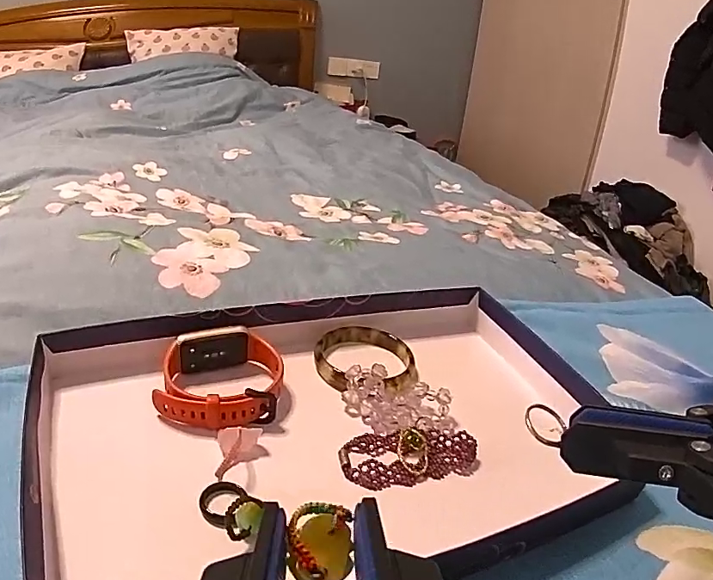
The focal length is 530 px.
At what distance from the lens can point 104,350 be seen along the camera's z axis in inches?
10.75

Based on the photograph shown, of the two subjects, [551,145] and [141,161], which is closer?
[141,161]

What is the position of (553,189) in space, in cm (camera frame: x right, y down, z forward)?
(84.2, -45.2, 215.1)

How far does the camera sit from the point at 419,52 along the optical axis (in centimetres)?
240.6

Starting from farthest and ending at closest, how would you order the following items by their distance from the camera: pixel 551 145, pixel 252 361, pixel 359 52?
pixel 359 52, pixel 551 145, pixel 252 361

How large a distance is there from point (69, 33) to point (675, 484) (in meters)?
2.242

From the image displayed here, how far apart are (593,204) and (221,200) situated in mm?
1342

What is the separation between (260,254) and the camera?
0.584 metres

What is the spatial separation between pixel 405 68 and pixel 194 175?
184.7 centimetres

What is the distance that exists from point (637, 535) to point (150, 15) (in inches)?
86.86

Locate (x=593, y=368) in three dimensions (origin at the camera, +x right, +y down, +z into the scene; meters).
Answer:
(0.178, 0.053, 0.365)

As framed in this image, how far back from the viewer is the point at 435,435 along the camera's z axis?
0.878ft

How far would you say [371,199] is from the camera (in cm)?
95.7

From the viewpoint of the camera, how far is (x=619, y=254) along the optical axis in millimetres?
1538

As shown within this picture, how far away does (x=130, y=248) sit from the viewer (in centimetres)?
52.0

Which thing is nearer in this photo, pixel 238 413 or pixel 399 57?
pixel 238 413

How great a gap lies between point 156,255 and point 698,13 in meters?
1.864

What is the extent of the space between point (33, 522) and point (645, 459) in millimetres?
215

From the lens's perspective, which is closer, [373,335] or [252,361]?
[252,361]

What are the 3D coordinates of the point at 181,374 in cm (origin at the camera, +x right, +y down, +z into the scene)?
(-10.0, 4.7, 28.8)

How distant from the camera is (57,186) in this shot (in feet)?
2.204

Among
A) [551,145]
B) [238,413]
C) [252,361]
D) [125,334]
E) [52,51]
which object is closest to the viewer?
[238,413]

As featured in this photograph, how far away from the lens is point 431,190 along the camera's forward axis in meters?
1.073
